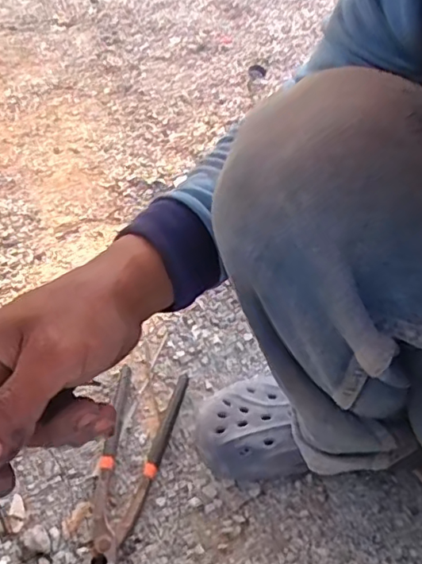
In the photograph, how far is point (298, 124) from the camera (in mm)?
252

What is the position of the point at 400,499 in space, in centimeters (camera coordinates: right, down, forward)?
(19.4, 22.1, 57.0)

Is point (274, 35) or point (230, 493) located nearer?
point (230, 493)

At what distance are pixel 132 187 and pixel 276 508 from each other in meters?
0.546

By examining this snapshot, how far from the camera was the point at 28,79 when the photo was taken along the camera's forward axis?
1136 mm

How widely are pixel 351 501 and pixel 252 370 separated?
18.2 centimetres

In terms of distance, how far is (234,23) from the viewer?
143.5cm

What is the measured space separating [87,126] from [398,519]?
0.827 metres

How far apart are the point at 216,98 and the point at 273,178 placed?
3.076 ft

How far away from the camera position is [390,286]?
250mm

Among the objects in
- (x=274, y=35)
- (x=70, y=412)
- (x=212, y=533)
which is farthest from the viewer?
(x=274, y=35)

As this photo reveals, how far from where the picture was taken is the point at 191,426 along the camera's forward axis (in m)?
0.610

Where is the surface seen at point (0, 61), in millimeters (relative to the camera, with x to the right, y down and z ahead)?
(-461, -482, 1200)

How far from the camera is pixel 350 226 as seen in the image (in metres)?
0.232

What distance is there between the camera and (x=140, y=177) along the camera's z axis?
919mm

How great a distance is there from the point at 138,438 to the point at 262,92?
82.4cm

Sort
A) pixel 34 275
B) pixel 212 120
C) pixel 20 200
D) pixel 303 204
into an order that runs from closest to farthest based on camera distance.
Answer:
pixel 303 204
pixel 34 275
pixel 20 200
pixel 212 120

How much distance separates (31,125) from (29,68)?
229 mm

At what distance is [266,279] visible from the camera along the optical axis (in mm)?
275

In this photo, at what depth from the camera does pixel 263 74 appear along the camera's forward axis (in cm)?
121.4

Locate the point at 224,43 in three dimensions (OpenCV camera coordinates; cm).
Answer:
(3.4, -58.3, 133.5)

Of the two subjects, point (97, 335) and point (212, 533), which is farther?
point (212, 533)

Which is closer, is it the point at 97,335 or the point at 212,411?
the point at 97,335
